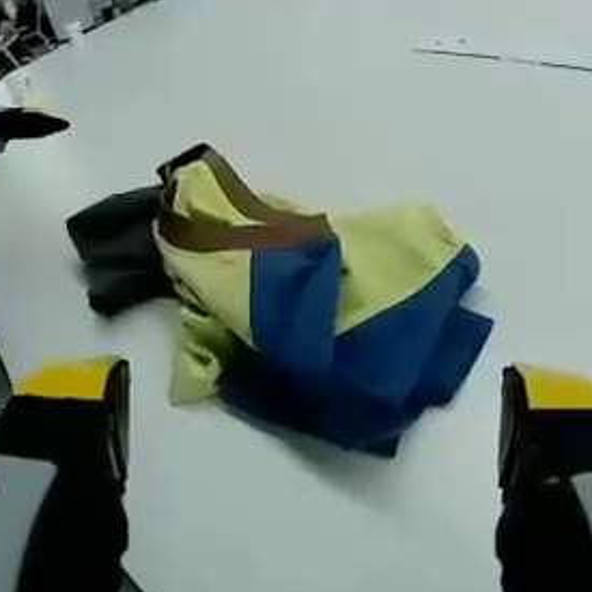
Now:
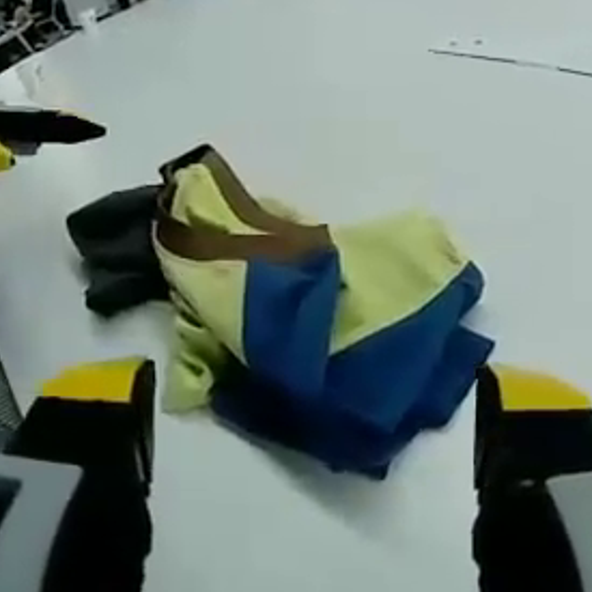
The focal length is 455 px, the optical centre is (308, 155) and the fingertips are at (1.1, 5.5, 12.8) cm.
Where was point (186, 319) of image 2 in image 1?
[192, 310]
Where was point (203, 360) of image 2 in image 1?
[210, 349]
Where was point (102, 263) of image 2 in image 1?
[103, 263]
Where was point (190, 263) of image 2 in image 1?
[194, 256]
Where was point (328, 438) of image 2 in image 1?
[337, 415]
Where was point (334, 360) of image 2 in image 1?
[340, 341]
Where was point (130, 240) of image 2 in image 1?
[130, 239]
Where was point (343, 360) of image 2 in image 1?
[348, 340]
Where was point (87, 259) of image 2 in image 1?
[87, 261]
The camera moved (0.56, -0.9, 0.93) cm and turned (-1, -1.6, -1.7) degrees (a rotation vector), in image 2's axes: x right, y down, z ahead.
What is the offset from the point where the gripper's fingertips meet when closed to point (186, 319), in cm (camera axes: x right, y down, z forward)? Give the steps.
Same point in image 1: (192, 310)
Lens distortion: too large to triangulate
Depth: about 22.4 cm
Right of the camera: about -6.5 cm
Down from the camera: about 8.7 cm
Offset = (right, down, depth) - fingertips = (-6.5, 8.7, 22.4) - (1.1, 5.5, 12.8) = (-7.6, 3.2, 9.6) cm
Between the fingers? no
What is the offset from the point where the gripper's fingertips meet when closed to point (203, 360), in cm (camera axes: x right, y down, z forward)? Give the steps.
Same point in image 1: (210, 349)
Lens distortion: too large to triangulate
Depth: about 21.4 cm
Right of the camera: about -5.4 cm
Down from the camera: about 10.6 cm
Offset = (right, down, depth) - fingertips = (-5.4, 10.6, 21.4) - (1.1, 5.5, 12.8) = (-6.5, 5.1, 8.6) cm
Between the fingers? no
